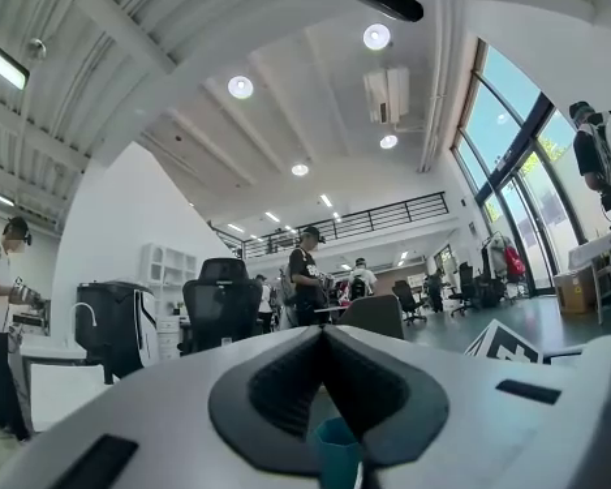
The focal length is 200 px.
Report the depth difference of the surface at (x=258, y=148) with respect to the surface at (x=476, y=116).
=> about 318 cm
Report the depth difference of the surface at (x=310, y=108) with respect to the surface at (x=464, y=296).
=> about 106 cm
What is the Euclidean distance between the surface at (x=464, y=296) and the surface at (x=310, y=108)?
=> about 630 cm
closest to cam between the surface at (x=451, y=209) and the surface at (x=383, y=166)?
=> the surface at (x=451, y=209)
